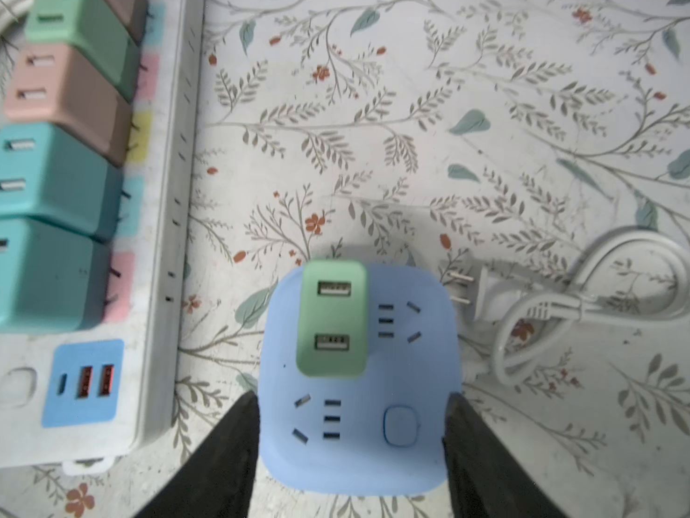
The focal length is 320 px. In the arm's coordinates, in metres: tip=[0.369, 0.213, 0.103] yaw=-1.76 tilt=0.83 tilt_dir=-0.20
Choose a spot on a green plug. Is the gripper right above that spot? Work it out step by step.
Green plug: pixel (332, 316)
Spot straight below the gripper: (348, 390)
Error right in the image ≈ -0.006 m
Error up in the image ≈ 0.027 m
Image right, in the arm's axes = (cos(yaw), sin(yaw)) = (cos(-1.76), sin(-1.76)) = (-0.188, -0.982)
Image up, in the arm's axes = (-sin(yaw), cos(yaw)) = (0.982, -0.188)
Move = error right × image right + error up × image up = -0.006 × (-0.188, -0.982) + 0.027 × (0.982, -0.188) = (0.028, 0.001) m
Target = tip + move = (0.369, 0.213) + (0.028, 0.001) = (0.397, 0.214) m
Distance to move = √(0.028² + 0.001²) = 0.028 m
Lined up (within 0.02 m)? 0.028 ≥ 0.02, so no
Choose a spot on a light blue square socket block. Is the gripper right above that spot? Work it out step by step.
Light blue square socket block: pixel (358, 442)
Spot straight below the gripper: (348, 390)
Error right in the image ≈ 0.004 m
Error up in the image ≈ -0.020 m
Image right, in the arm's axes = (cos(yaw), sin(yaw)) = (cos(-1.76), sin(-1.76)) = (-0.188, -0.982)
Image up, in the arm's axes = (-sin(yaw), cos(yaw)) = (0.982, -0.188)
Move = error right × image right + error up × image up = 0.004 × (-0.188, -0.982) + (-0.020) × (0.982, -0.188) = (-0.020, 0.000) m
Target = tip + move = (0.369, 0.213) + (-0.020, 0.000) = (0.349, 0.213) m
Distance to move = √((-0.020)² + 0.000²) = 0.02000 m
Lined up (within 0.02 m)? 0.02000 ≥ 0.02, so no
